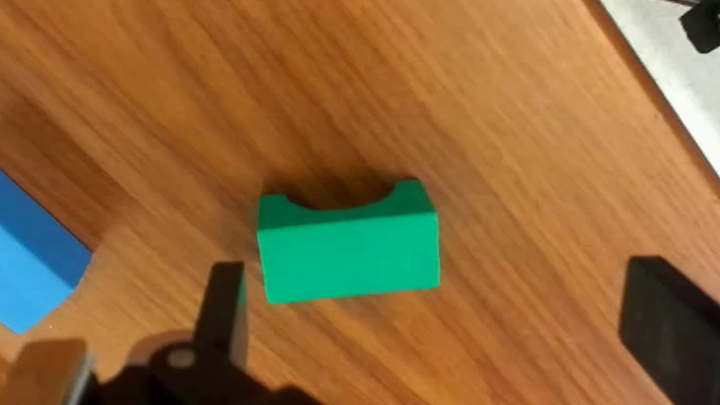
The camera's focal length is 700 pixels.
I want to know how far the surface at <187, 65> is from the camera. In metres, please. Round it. Roughly 0.23 metres.
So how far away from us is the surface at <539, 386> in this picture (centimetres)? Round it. Around 30 centimetres.
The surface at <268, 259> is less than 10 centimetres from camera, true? nope
